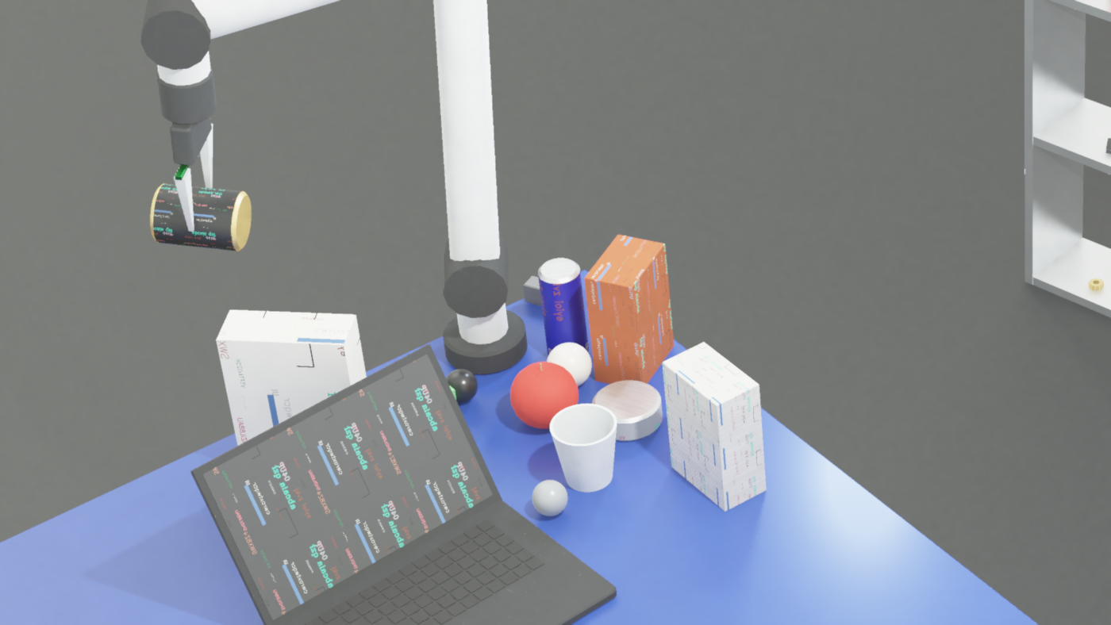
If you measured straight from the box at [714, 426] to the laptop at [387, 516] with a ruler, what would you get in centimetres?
about 40 centimetres
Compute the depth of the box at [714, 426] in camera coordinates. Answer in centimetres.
about 340 centimetres
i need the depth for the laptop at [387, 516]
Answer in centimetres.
about 343 centimetres
